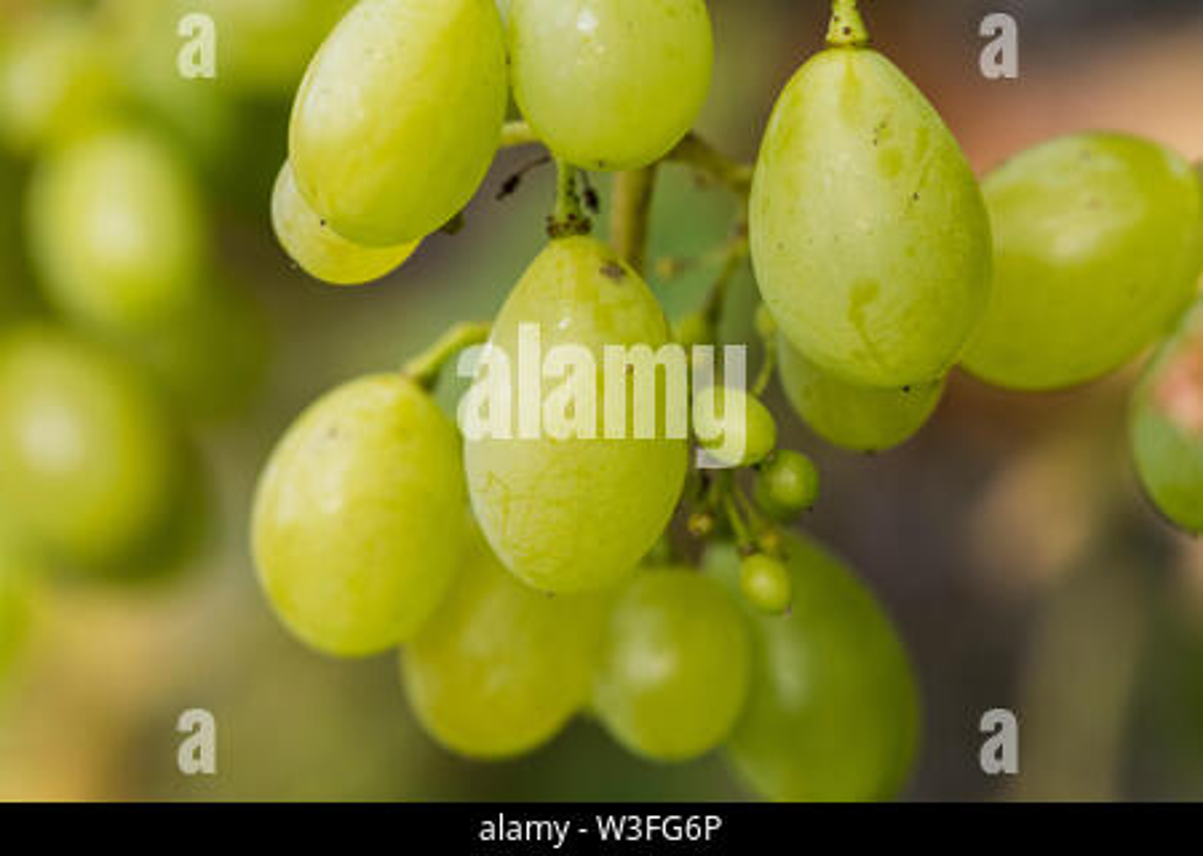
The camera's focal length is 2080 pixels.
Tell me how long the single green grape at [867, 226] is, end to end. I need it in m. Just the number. 0.024
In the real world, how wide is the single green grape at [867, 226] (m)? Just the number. 0.016
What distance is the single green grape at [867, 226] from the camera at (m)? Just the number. 0.143
